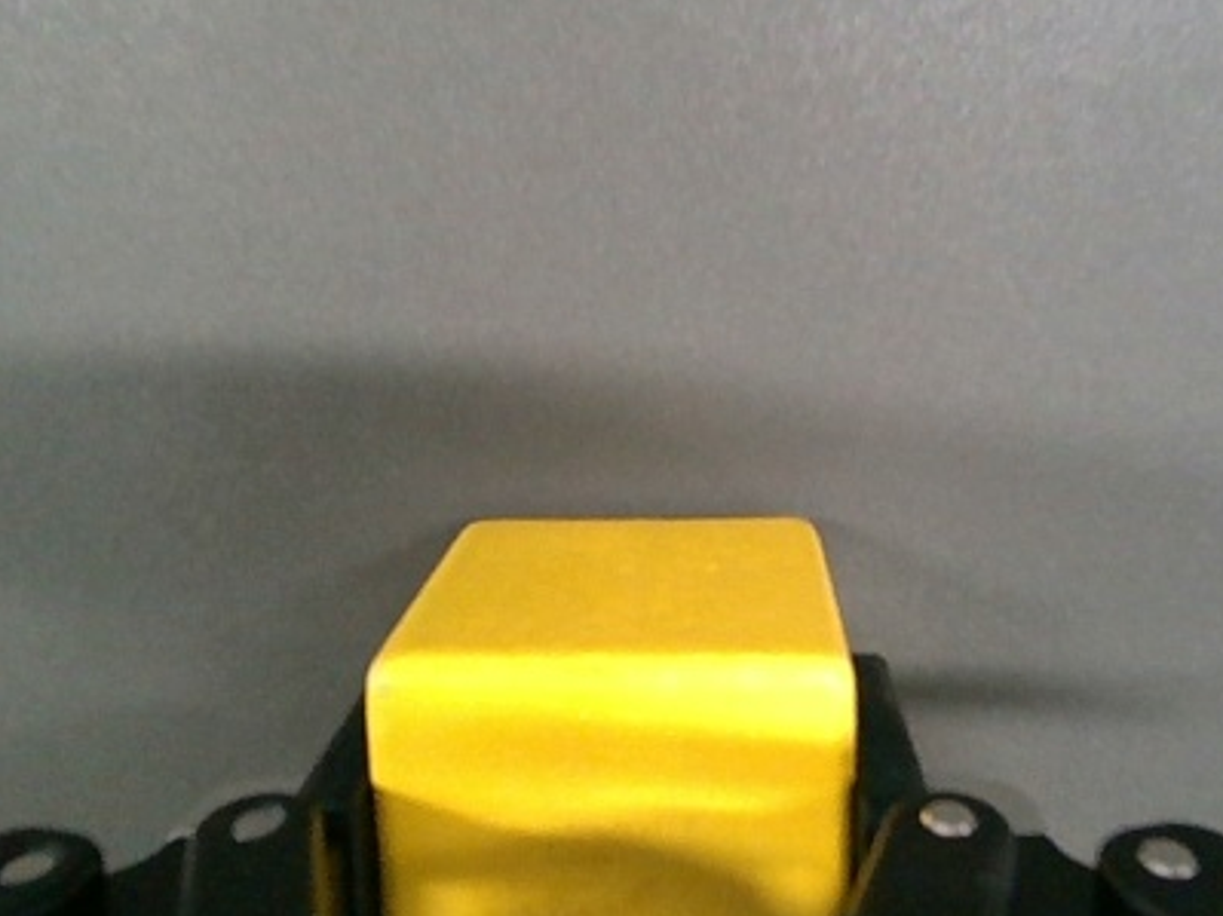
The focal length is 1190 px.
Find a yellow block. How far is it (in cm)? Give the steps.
Pixel: (611, 700)
Opposite edges: (375, 781), (850, 781)
Size in pixels = 850 - 375 = 475 px
Real size: about 4.8 cm
Distance from the camera = focal length * real size / size in pixels = 1190 * 4.8 / 475 = 12.0 cm
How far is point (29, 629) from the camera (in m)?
0.174
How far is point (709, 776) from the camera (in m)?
0.121
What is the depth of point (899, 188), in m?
0.171
